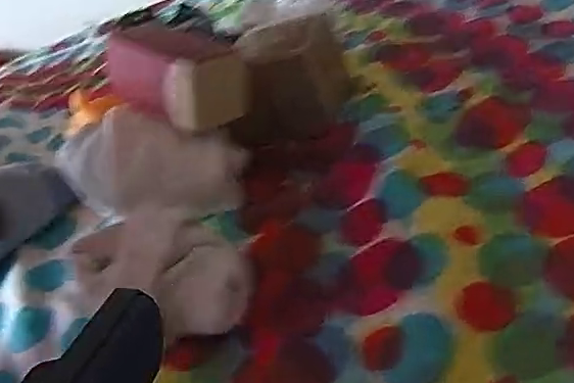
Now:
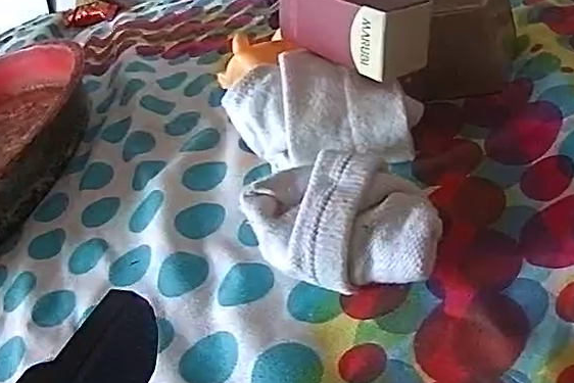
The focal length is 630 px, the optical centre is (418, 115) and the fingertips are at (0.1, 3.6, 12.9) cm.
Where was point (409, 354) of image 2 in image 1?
out of view
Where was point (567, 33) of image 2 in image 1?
[402, 70]
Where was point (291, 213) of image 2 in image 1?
[108, 269]
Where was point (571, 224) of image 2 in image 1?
[381, 269]
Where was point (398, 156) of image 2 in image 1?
[220, 207]
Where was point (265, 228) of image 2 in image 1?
[87, 283]
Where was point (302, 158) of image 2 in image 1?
[126, 213]
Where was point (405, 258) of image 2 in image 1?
[210, 311]
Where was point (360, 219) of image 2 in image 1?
[165, 274]
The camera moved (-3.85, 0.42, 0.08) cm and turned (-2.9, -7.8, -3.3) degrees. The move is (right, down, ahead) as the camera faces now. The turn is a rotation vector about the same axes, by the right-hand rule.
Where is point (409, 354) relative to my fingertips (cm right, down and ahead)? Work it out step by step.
Match in image 1: out of view, so can't triangulate
Estimated depth ≈ 18.2 cm
Right of the camera ≈ -0.3 cm
Down from the camera ≈ 7.3 cm
Offset = (right, down, depth) - fingertips = (-0.3, 7.3, 18.2) - (0.1, 3.6, 12.9) = (-0.4, 3.7, 5.3) cm
Between the fingers? no
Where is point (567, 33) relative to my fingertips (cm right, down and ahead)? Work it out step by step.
Match in image 1: (402, 70)
Lens distortion: small
With the camera's turn undone = (402, 70) rotated by (2.9, 7.8, 3.3) degrees = (492, 39)
Disparity in x = 492 - 567 = -75 px
Pixels from centre = 492 - 418 = 74 px
Depth = (focal length * move right - pixels from centre * move ahead) / disparity = (630 * (-3.85) - 74 * 0.08) / (-75) = (-2425.5 - 5.92) / (-75) = -2431.42 / (-75) = 32.4 cm
Right of the camera ≈ 7.9 cm
Down from the camera ≈ -4.4 cm
Offset = (right, down, depth) - fingertips = (7.9, -4.4, 32.4) - (0.1, 3.6, 12.9) = (7.8, -8.0, 19.5) cm
Between the fingers? no
